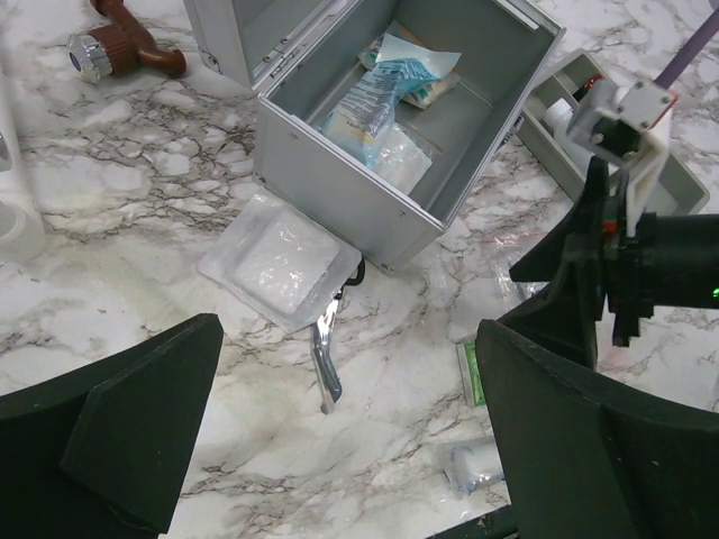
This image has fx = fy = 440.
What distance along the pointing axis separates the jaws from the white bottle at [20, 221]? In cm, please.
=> About 14 centimetres.
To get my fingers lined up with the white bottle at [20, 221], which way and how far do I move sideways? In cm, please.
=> Roughly 23 centimetres left.
